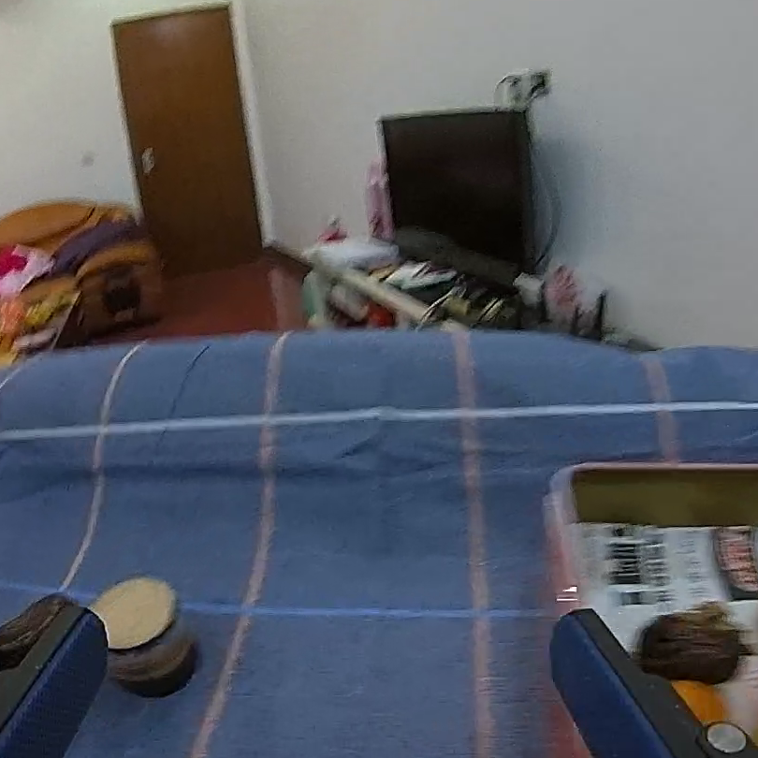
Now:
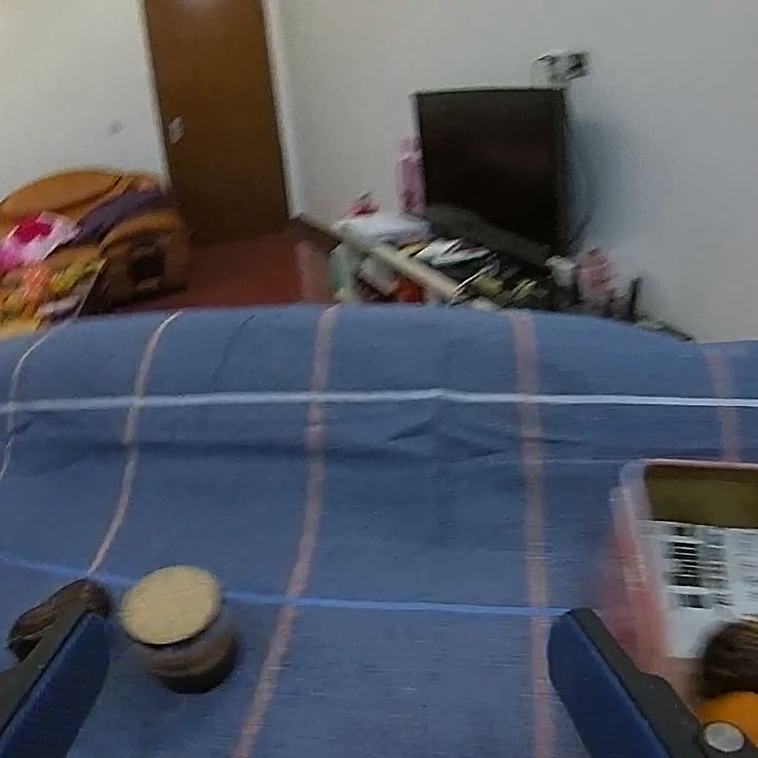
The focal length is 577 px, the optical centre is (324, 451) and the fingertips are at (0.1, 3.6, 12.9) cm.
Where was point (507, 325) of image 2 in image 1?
[449, 345]
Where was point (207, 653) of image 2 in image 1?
[165, 658]
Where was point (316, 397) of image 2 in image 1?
[268, 420]
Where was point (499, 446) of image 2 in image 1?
[440, 460]
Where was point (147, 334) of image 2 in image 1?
[113, 365]
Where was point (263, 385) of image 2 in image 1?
[219, 410]
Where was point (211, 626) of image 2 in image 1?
[166, 632]
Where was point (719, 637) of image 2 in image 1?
[652, 630]
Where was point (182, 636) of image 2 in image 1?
[140, 642]
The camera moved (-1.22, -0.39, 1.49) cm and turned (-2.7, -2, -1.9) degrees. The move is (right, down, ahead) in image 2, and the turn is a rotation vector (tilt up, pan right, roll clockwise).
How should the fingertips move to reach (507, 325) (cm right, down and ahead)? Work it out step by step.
Same point in image 1: (449, 345)
Lens distortion: too large to triangulate
Depth by eye ~ 24.2 cm
Right of the camera ~ 8.1 cm
Down from the camera ~ -5.6 cm
Offset = (right, down, depth) - fingertips = (8.1, -5.6, 24.2) - (0.1, 3.6, 12.9) = (8.0, -9.2, 11.3) cm
Would closing now pinch that exact spot? no
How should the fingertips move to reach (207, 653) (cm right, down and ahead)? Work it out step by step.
Same point in image 1: (165, 658)
Lens distortion: too large to triangulate
Depth by eye ~ 16.9 cm
Right of the camera ~ -3.6 cm
Down from the camera ~ 6.3 cm
Offset = (right, down, depth) - fingertips = (-3.6, 6.3, 16.9) - (0.1, 3.6, 12.9) = (-3.7, 2.7, 4.0) cm
Would closing now pinch that exact spot? no
